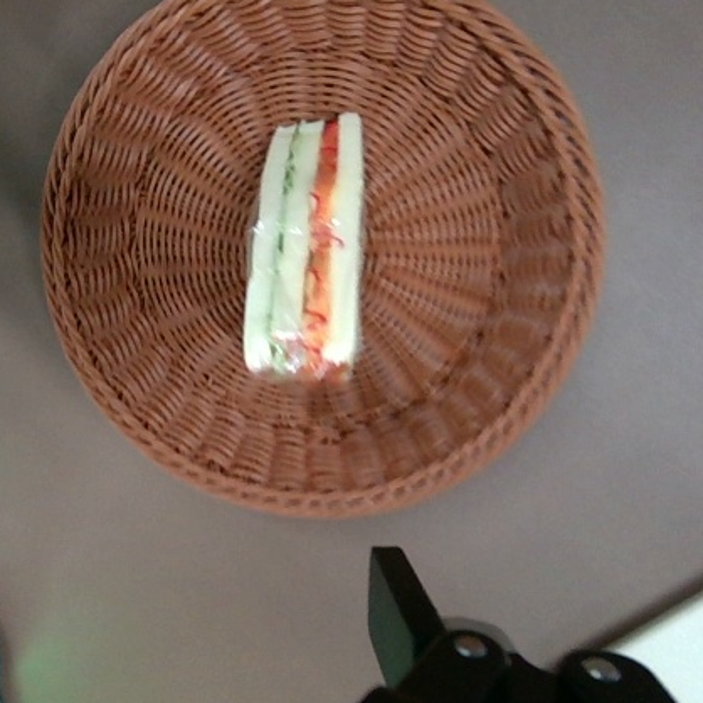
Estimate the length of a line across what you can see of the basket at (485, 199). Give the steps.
True size ≈ 28.8 cm
Edges: (42, 235), (602, 235)
Apparent size = 602 − 42 = 560 px
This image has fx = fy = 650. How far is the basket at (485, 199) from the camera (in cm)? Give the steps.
Depth = focal length × true size ÷ apparent size = 650 × 28.8 ÷ 560 = 33.4 cm
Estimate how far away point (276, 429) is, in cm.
40.4
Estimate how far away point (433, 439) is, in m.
0.36
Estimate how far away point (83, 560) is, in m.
0.46
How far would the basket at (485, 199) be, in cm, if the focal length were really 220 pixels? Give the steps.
Depth = focal length × true size ÷ apparent size = 220 × 28.8 ÷ 560 = 11.3 cm
